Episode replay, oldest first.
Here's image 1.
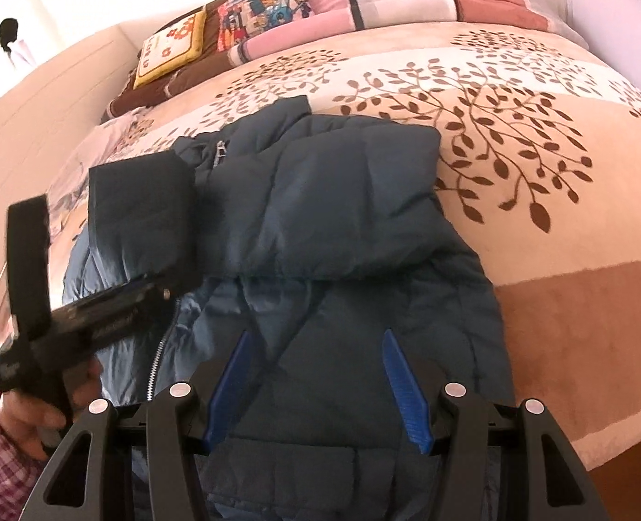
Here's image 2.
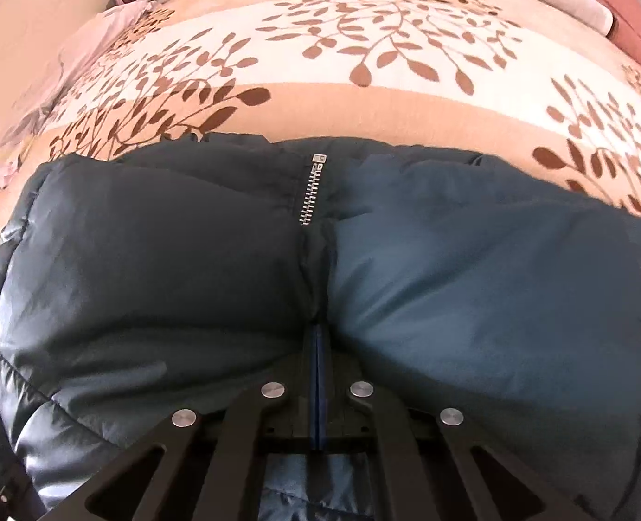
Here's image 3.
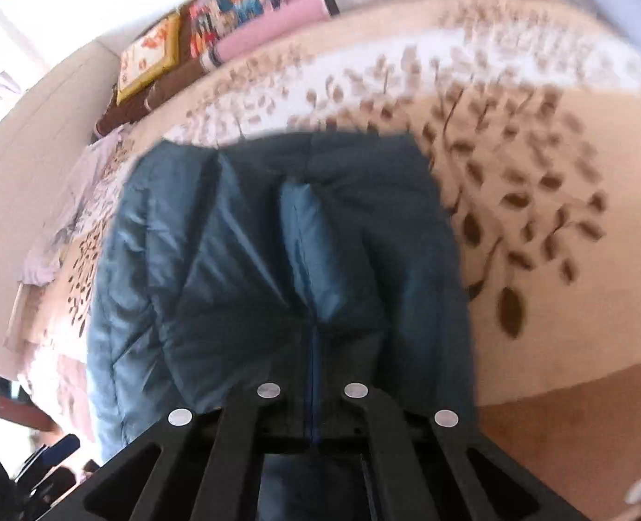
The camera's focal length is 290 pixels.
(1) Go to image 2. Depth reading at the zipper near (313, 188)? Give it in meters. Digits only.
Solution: 0.140
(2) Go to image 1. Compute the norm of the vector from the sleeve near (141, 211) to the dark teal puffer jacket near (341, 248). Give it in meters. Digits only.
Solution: 0.191
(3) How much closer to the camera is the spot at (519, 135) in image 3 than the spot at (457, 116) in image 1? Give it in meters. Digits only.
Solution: 0.091
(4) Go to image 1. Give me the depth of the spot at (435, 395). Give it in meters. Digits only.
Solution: 0.074
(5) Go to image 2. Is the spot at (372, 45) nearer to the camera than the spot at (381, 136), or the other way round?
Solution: spot at (381, 136)
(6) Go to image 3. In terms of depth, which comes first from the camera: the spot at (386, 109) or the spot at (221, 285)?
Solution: spot at (221, 285)
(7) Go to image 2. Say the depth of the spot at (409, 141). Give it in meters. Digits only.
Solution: 0.168
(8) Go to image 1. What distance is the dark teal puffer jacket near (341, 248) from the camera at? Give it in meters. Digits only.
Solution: 0.196
